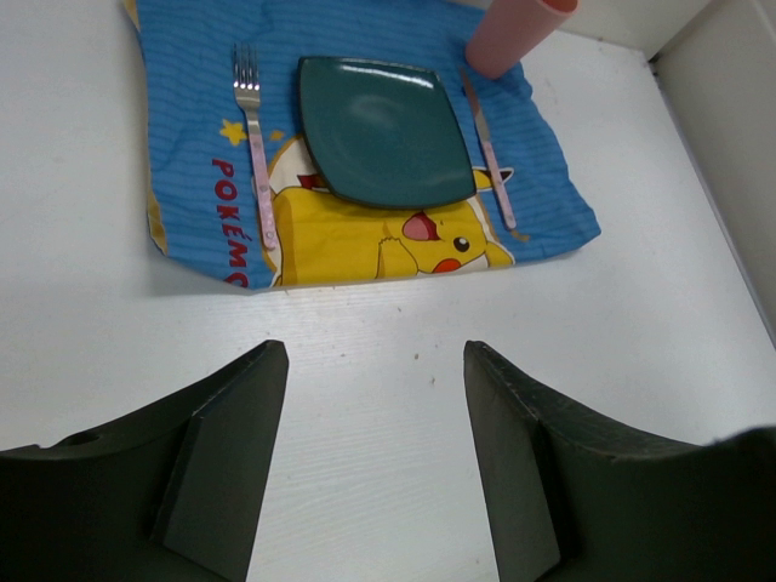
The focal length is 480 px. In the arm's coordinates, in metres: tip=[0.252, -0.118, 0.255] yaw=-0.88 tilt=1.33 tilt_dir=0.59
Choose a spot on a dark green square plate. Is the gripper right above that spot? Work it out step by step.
Dark green square plate: pixel (386, 146)
Going straight down, the gripper lands at: (261, 445)
Offset right in the picture ~ 0.091 m
Offset up in the picture ~ 0.295 m
Picture right, in the arm's axes = (cos(yaw), sin(yaw)) = (cos(-0.88), sin(-0.88)) = (0.637, -0.771)
Picture up, in the arm's axes = (-sin(yaw), cos(yaw)) = (0.771, 0.637)
Move = offset right * picture right + offset up * picture up = 0.091 * (0.637, -0.771) + 0.295 * (0.771, 0.637) = (0.285, 0.118) m
Goal = tip + move = (0.252, -0.118) + (0.285, 0.118) = (0.537, 0.000) m
Distance to move = sqrt(0.285**2 + 0.118**2) = 0.308 m
Lined up (within 0.02 m)? 0.308 >= 0.02, so no
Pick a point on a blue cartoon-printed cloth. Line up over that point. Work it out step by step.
Blue cartoon-printed cloth: pixel (200, 199)
Going straight down, the gripper lands at: (261, 445)
Offset right in the picture ~ -0.072 m
Offset up in the picture ~ 0.189 m
Picture right, in the arm's axes = (cos(yaw), sin(yaw)) = (cos(-0.88), sin(-0.88)) = (0.637, -0.771)
Picture up, in the arm's axes = (-sin(yaw), cos(yaw)) = (0.771, 0.637)
Move = offset right * picture right + offset up * picture up = -0.072 * (0.637, -0.771) + 0.189 * (0.771, 0.637) = (0.100, 0.176) m
Goal = tip + move = (0.252, -0.118) + (0.100, 0.176) = (0.352, 0.058) m
Distance to move = sqrt(0.100**2 + 0.176**2) = 0.202 m
Lined up already (within 0.02 m)? 0.202 >= 0.02, so no
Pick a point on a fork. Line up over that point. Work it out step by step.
Fork: pixel (244, 53)
Going straight down, the gripper lands at: (261, 445)
Offset right in the picture ~ -0.059 m
Offset up in the picture ~ 0.362 m
Picture right, in the arm's axes = (cos(yaw), sin(yaw)) = (cos(-0.88), sin(-0.88)) = (0.637, -0.771)
Picture up, in the arm's axes = (-sin(yaw), cos(yaw)) = (0.771, 0.637)
Move = offset right * picture right + offset up * picture up = -0.059 * (0.637, -0.771) + 0.362 * (0.771, 0.637) = (0.242, 0.276) m
Goal = tip + move = (0.252, -0.118) + (0.242, 0.276) = (0.494, 0.158) m
Distance to move = sqrt(0.242**2 + 0.276**2) = 0.367 m
Lined up already (within 0.02 m)? 0.367 >= 0.02, so no
